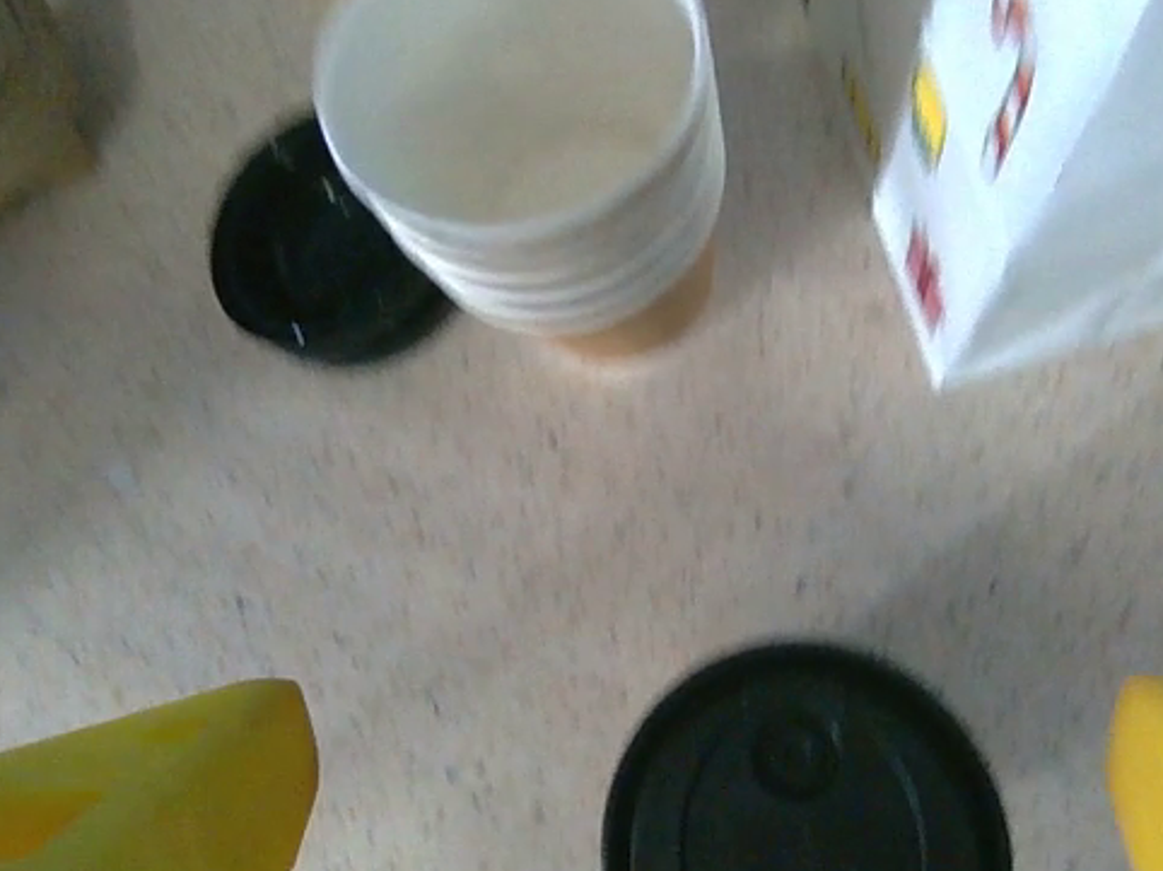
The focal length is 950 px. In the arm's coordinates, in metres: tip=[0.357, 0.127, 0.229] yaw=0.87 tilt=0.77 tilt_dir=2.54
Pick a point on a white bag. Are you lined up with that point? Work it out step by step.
White bag: pixel (1125, 54)
Spot straight below the gripper: (760, 696)
Offset right in the picture ≈ 0.061 m
Offset up in the picture ≈ 0.091 m
Picture right, in the arm's axes = (cos(yaw), sin(yaw)) = (cos(0.87), sin(0.87)) = (0.645, 0.764)
Picture up, in the arm's axes = (-sin(yaw), cos(yaw)) = (-0.764, 0.645)
Move = offset right × picture right + offset up × picture up = 0.061 × (0.645, 0.764) + 0.091 × (-0.764, 0.645) = (-0.030, 0.105) m
Target = tip + move = (0.357, 0.127) + (-0.030, 0.105) = (0.327, 0.232) m
Distance to move = √((-0.030)² + 0.105²) = 0.109 m
Lined up (within 0.02 m)? 0.109 ≥ 0.02, so no
